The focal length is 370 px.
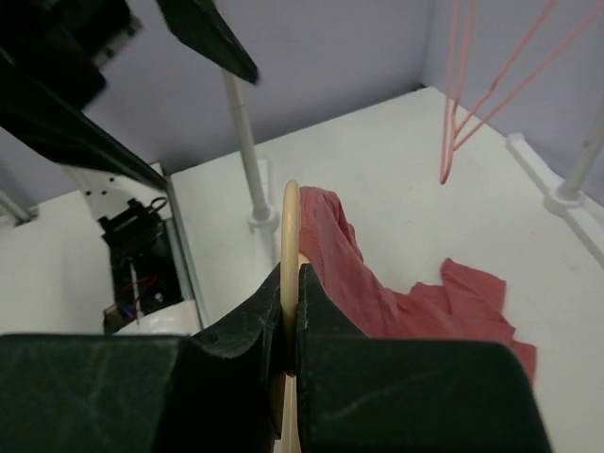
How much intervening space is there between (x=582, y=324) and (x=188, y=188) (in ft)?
2.435

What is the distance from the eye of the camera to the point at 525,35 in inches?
26.36

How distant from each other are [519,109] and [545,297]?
401 mm

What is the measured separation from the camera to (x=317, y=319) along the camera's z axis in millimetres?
87

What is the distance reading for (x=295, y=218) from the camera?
11.9 cm

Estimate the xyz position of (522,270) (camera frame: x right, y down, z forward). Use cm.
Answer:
(33.7, 7.4, 58.3)

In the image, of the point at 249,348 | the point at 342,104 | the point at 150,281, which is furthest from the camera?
the point at 342,104

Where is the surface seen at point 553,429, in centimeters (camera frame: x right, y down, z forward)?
(29.0, 24.6, 43.7)

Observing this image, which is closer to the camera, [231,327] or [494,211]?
[231,327]

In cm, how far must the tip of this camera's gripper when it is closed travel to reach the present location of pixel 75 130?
12.8

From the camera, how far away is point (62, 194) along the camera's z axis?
2.717 ft

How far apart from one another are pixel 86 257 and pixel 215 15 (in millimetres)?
641

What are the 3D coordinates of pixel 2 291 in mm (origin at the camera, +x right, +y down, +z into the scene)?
(-560, 123, 667)

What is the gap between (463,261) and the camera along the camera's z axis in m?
0.604

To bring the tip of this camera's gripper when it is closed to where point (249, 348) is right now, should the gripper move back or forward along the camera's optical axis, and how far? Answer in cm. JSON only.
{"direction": "back", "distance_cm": 8.5}

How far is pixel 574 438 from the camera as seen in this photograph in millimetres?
430

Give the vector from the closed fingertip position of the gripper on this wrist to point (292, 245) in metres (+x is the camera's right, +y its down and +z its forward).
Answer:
(0.000, -0.012, -0.034)

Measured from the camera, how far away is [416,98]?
3.071 ft

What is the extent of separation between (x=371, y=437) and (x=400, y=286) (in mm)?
582

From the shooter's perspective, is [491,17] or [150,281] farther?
[491,17]

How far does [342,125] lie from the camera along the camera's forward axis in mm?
891

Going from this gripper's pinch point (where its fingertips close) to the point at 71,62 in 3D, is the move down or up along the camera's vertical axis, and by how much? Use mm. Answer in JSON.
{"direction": "up", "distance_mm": 111}

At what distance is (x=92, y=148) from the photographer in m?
0.188

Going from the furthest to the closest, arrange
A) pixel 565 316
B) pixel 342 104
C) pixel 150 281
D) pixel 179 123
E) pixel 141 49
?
1. pixel 342 104
2. pixel 179 123
3. pixel 141 49
4. pixel 150 281
5. pixel 565 316

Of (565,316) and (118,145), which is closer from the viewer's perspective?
(118,145)

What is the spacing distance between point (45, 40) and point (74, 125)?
56mm

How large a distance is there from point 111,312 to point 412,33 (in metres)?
0.891
